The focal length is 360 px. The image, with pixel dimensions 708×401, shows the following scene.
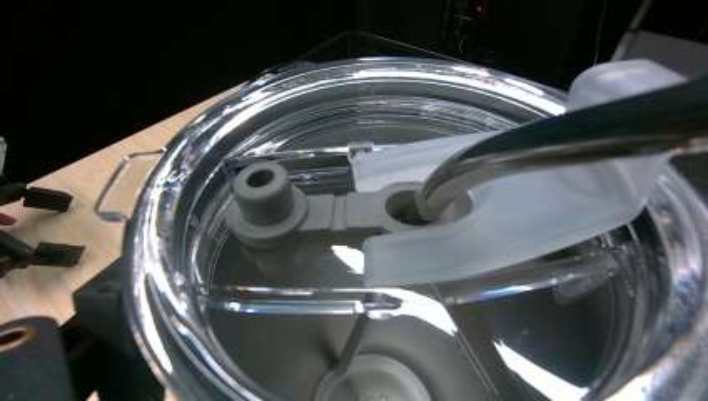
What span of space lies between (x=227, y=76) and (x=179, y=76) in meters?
0.194

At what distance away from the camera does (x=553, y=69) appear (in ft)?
5.162

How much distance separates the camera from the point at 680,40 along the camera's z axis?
140.1 centimetres

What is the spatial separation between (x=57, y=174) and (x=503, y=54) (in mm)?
1832

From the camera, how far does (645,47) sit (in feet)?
4.833

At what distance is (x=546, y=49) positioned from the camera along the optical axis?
1.564 meters

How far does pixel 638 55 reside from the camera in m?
1.490

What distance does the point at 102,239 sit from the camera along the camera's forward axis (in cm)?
41.6

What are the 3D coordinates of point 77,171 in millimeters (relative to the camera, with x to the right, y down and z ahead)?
(-382, -40, 499)

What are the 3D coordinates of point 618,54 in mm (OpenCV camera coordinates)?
(1138, -626, 1545)

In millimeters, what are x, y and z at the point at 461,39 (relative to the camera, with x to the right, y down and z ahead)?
(562, -834, 1875)

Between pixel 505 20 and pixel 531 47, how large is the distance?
0.194m

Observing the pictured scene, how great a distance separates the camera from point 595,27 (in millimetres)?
1543

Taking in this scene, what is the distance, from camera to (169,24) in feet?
3.704

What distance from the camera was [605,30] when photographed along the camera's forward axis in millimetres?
1572

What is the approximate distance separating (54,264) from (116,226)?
7.5cm
